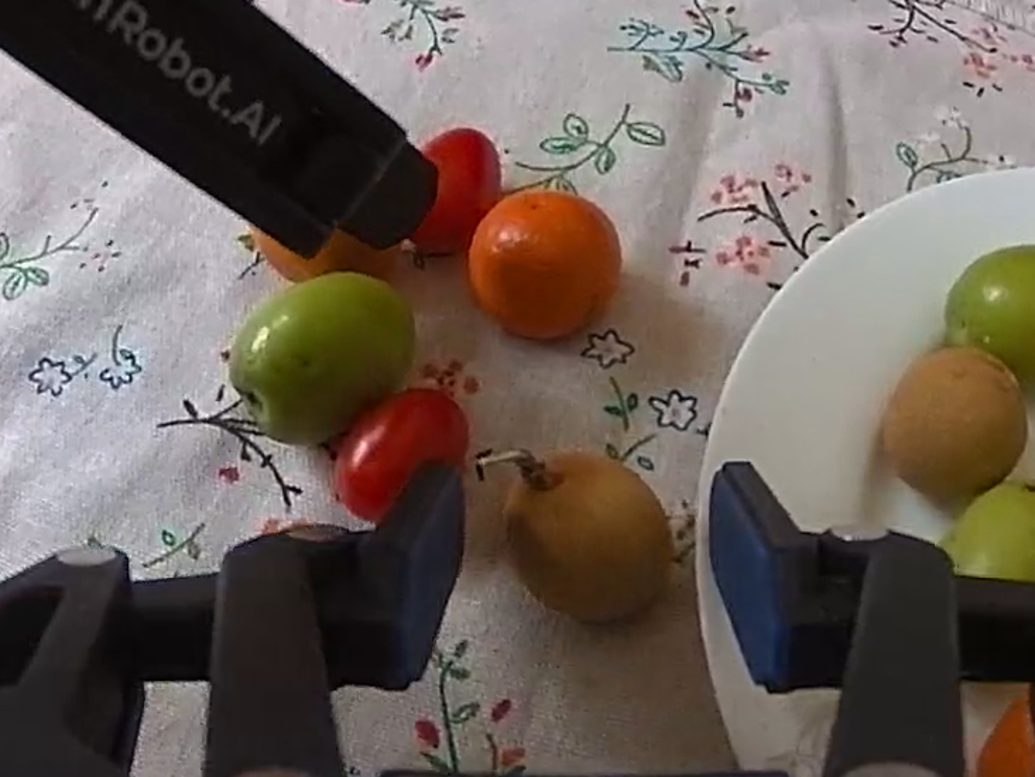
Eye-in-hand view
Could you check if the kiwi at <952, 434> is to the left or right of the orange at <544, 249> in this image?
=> right
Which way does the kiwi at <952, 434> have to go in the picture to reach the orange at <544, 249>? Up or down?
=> up
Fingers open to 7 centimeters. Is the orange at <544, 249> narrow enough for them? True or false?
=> true
